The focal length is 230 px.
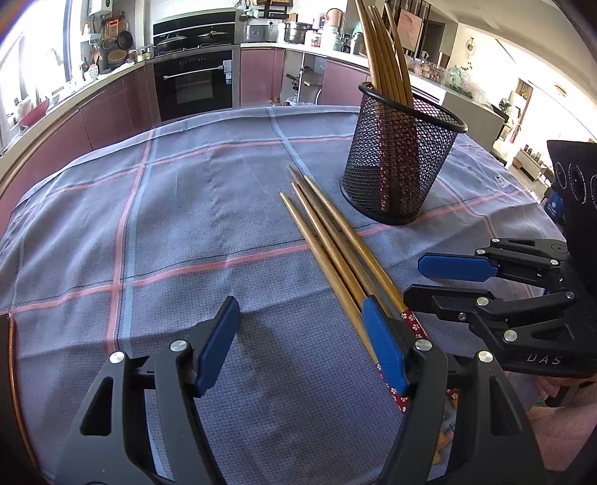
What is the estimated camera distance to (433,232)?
0.183 metres

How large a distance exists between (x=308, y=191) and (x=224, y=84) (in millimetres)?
2281

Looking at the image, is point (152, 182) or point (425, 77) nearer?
point (152, 182)

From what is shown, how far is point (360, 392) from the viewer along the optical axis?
0.100 metres

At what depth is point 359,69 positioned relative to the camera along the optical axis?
2.748ft

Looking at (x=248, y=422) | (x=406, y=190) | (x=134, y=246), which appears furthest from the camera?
(x=406, y=190)

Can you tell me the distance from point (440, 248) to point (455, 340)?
0.265 feet

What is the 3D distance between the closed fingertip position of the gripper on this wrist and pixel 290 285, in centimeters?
1.3

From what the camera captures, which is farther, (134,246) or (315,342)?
(134,246)

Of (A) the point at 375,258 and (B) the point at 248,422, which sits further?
(A) the point at 375,258

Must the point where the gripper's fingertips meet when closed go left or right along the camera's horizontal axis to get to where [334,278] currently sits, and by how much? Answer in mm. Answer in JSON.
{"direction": "right", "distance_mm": 21}

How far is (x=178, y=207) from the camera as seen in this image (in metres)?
0.168

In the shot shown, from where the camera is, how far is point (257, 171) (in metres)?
0.209

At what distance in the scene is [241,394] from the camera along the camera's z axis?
3.70 inches

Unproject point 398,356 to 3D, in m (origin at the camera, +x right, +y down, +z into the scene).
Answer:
(0.035, 0.041, 0.069)

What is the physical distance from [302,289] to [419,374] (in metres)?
0.088

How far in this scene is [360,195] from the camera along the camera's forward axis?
184 millimetres

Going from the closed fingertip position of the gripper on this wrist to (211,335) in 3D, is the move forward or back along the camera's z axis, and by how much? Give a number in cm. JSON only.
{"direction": "back", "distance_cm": 4.9}

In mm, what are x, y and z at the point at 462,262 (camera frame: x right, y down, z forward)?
(110, 14, 127)

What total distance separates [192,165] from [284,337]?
18.5cm

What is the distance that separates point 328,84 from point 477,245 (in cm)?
135.6

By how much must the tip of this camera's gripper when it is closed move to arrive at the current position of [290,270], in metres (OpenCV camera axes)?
(-0.006, -0.016, 0.015)

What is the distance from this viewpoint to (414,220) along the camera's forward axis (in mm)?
190

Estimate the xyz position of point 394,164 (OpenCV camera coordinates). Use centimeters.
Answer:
(6.8, -5.6, 15.0)

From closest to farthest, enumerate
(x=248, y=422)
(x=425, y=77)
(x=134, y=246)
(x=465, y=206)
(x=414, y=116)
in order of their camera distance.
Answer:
(x=248, y=422) → (x=414, y=116) → (x=134, y=246) → (x=465, y=206) → (x=425, y=77)

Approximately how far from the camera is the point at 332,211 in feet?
0.593

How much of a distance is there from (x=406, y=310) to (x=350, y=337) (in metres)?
0.040
